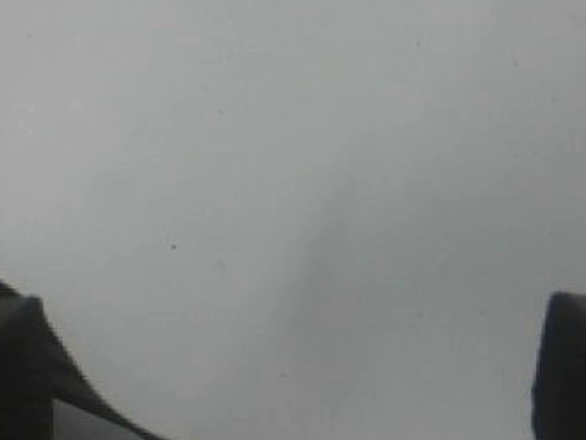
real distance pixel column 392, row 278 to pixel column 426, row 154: 0.04m
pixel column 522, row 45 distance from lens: 0.27m
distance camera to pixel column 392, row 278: 0.27m
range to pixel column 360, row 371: 0.27m
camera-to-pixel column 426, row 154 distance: 0.27m
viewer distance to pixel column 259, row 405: 0.27m
